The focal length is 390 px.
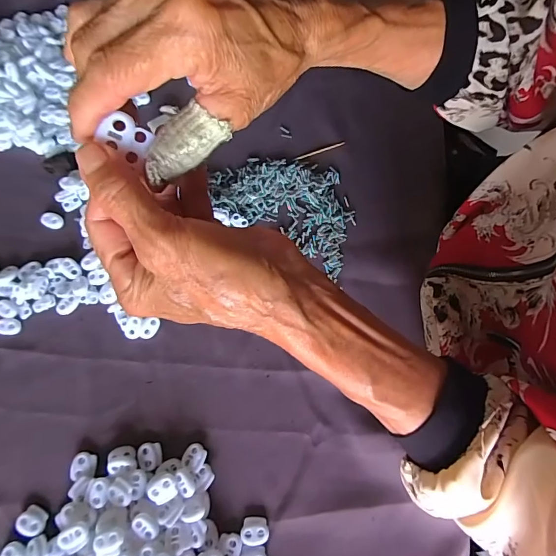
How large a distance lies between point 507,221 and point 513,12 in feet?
0.476

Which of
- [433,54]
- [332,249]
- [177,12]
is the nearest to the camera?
[177,12]

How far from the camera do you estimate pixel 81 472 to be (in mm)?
338

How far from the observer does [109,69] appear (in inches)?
6.03

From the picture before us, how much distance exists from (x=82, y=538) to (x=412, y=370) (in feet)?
0.921

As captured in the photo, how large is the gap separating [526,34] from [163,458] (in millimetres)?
416

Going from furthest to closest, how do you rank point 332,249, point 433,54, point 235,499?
point 332,249 > point 235,499 > point 433,54

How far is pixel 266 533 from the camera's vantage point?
0.315m

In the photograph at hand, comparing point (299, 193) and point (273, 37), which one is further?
point (299, 193)

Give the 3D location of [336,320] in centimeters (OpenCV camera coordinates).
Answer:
(3.1, 2.2, 19.8)

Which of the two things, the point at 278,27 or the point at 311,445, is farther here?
the point at 311,445

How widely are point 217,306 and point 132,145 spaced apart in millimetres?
84

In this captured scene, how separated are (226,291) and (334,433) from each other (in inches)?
8.82

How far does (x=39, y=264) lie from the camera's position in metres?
0.404

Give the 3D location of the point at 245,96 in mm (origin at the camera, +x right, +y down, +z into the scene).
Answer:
(-14, -82, 177)

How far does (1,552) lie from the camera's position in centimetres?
32.5

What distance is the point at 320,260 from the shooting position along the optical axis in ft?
1.290

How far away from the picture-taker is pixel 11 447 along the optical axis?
0.354 m

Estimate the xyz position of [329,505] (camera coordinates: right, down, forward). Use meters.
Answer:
(0.044, 0.187, 0.320)

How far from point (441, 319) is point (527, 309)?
2.54 inches

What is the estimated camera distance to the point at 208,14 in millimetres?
147

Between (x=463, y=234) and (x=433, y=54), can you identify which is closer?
(x=433, y=54)

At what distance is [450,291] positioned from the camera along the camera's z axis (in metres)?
0.318
